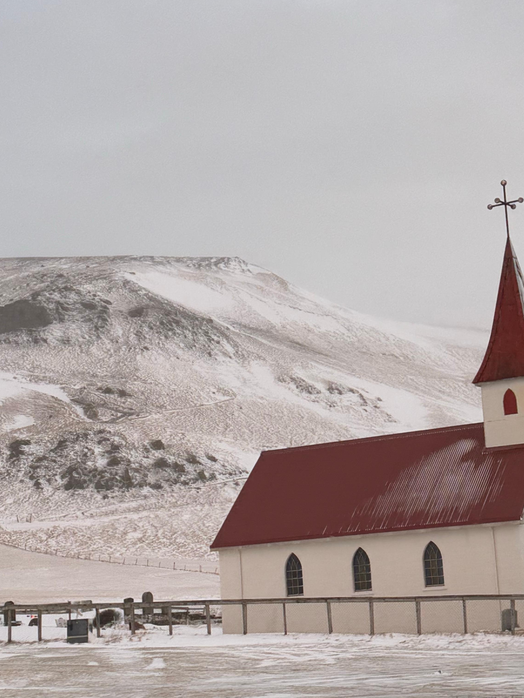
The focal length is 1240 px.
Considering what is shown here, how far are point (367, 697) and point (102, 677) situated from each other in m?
8.15

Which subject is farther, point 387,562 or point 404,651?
point 387,562

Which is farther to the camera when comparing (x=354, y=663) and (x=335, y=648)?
(x=335, y=648)

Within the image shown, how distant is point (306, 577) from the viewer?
46497mm

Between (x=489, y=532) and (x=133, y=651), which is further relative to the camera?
(x=489, y=532)

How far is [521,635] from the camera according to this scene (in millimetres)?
36461

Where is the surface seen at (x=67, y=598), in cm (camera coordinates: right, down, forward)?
(-1228, 1581, 7839)

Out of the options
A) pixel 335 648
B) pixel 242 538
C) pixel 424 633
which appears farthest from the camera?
pixel 242 538

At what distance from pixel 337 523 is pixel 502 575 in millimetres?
6782

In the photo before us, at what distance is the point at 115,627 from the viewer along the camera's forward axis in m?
47.9

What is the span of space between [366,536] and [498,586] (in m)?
5.21

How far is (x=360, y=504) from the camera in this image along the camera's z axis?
46.2 meters

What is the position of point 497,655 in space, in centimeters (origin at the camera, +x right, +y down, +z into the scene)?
(545, 713, 2890)

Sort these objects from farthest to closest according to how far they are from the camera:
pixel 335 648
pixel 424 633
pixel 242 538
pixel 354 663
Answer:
pixel 242 538
pixel 424 633
pixel 335 648
pixel 354 663

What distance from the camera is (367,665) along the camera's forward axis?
88.1 feet

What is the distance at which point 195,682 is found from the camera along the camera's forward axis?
23.3 m

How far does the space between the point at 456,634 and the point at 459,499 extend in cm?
671

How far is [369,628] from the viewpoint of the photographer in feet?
142

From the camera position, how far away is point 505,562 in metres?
41.9

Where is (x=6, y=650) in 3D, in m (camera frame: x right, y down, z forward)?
(-7.79, 9.23, 37.87)

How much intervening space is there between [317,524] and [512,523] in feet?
26.6

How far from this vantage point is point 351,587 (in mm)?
45076

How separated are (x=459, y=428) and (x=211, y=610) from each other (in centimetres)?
1748
